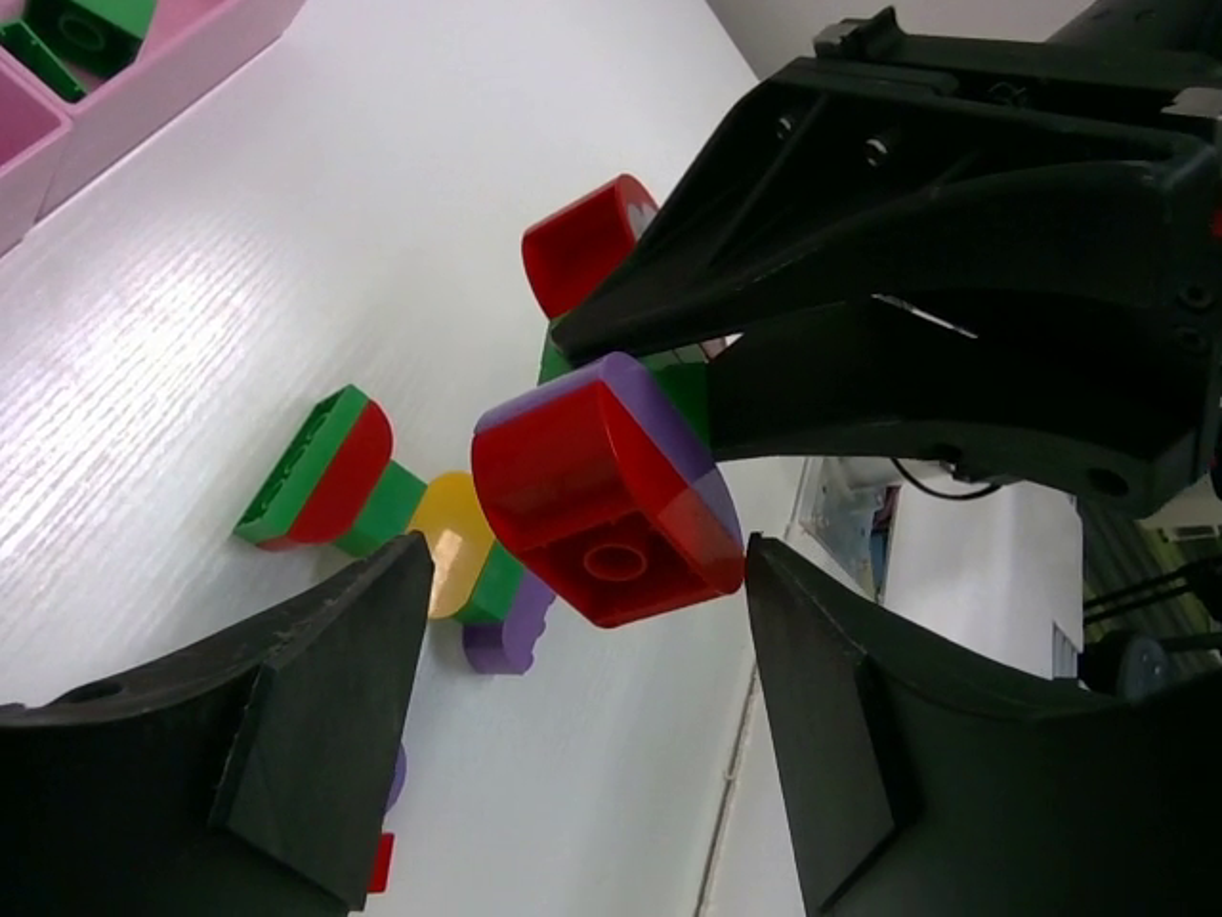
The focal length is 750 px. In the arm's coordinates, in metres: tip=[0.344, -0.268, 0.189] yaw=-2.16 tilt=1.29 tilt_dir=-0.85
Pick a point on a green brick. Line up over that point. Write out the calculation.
Green brick: pixel (270, 516)
Spot straight below the gripper: (578, 553)
Gap right in the image: about -0.016 m
Gap up in the image: about 0.034 m
Image right, in the arm's axes = (cos(yaw), sin(yaw)) = (cos(-2.16), sin(-2.16)) = (-0.556, -0.831)
Image up, in the arm's axes = (-sin(yaw), cos(yaw)) = (0.831, -0.556)
Move = gap right * image right + gap up * image up = -0.016 * (-0.556, -0.831) + 0.034 * (0.831, -0.556) = (0.037, -0.006) m
Target = tip + move = (0.344, -0.268) + (0.037, -0.006) = (0.381, -0.274) m
Distance to move = sqrt(0.037^2 + (-0.006)^2) = 0.037 m
Already lined up (within 0.02 m)? 0.037 >= 0.02, so no
